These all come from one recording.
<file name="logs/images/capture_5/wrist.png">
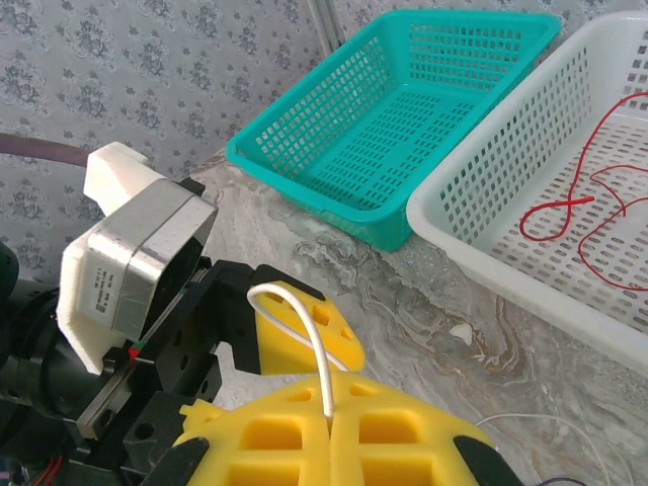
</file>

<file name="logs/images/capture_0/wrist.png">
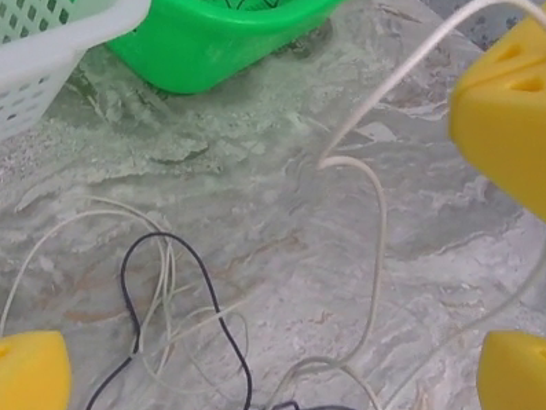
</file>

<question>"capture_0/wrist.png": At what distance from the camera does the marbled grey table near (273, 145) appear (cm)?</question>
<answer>36.2cm.</answer>
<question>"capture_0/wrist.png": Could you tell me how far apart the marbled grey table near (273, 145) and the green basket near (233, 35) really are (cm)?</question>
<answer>10.5cm.</answer>
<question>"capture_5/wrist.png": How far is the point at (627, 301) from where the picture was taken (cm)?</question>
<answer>32.6cm.</answer>
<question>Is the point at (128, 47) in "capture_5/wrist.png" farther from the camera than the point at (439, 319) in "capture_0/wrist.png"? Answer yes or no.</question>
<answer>Yes.</answer>
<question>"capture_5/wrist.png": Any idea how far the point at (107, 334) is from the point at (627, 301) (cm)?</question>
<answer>37.8cm.</answer>
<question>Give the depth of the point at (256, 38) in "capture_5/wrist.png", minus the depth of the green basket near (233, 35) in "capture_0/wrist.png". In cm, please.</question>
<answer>46.7cm.</answer>
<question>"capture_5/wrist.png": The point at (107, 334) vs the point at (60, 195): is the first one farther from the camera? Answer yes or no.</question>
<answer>No.</answer>
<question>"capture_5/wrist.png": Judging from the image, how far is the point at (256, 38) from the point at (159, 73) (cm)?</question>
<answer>20.0cm.</answer>
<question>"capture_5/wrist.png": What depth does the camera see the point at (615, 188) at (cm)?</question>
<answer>39.4cm.</answer>
